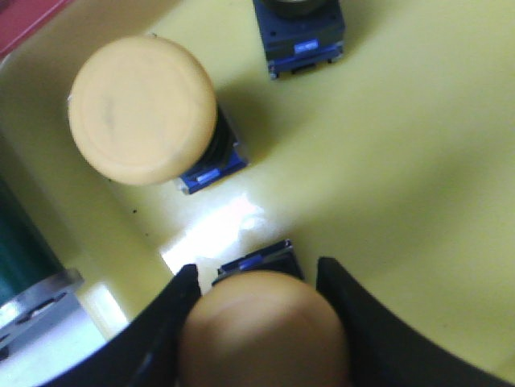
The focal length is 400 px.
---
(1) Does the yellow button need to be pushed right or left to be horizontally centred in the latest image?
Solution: right
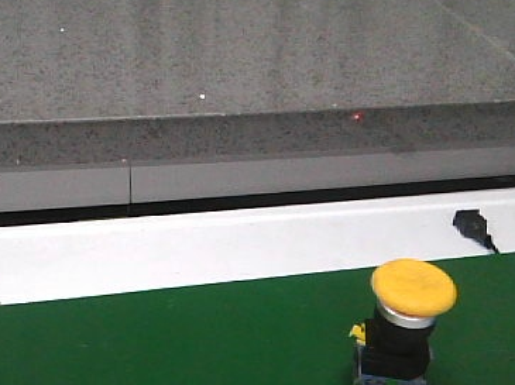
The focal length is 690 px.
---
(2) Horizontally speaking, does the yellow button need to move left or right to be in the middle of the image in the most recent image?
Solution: left
